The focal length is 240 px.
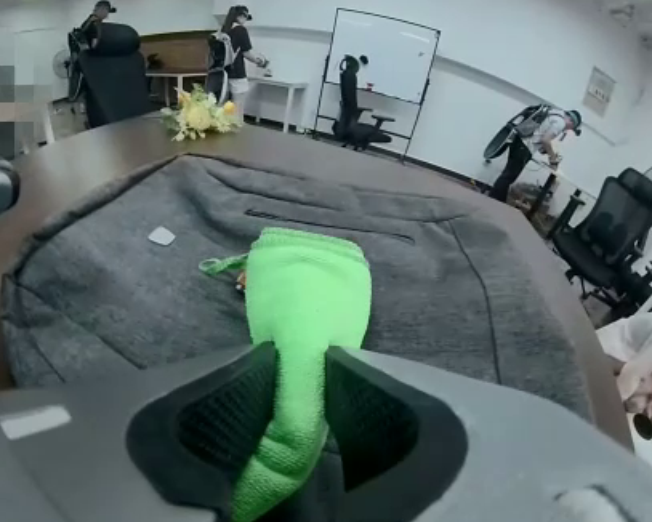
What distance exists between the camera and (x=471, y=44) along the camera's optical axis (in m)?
1.927

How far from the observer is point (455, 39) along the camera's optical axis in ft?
6.392

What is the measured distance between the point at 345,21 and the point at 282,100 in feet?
4.728

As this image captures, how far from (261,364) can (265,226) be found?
15.0cm

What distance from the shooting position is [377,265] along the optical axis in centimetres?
20.0

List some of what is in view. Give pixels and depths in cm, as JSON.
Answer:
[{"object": "cloth", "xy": [301, 308], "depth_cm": 10.8}, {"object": "backpack", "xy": [462, 268], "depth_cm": 18.4}]

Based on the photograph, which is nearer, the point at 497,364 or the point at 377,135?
the point at 497,364

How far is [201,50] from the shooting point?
2586 mm

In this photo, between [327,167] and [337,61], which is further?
[337,61]

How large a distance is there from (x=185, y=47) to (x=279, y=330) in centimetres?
474.7

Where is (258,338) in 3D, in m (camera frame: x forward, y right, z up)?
(0.112, -0.032, -0.038)

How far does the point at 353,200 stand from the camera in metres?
0.265

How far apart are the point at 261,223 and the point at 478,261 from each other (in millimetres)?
191

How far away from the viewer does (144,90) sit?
3.197ft

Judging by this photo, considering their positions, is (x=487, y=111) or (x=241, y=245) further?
(x=487, y=111)

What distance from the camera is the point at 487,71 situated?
2.067m

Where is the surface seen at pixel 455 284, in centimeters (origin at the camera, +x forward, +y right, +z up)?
(17.1, 9.5, -1.9)

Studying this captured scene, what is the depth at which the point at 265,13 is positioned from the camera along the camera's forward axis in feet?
7.073
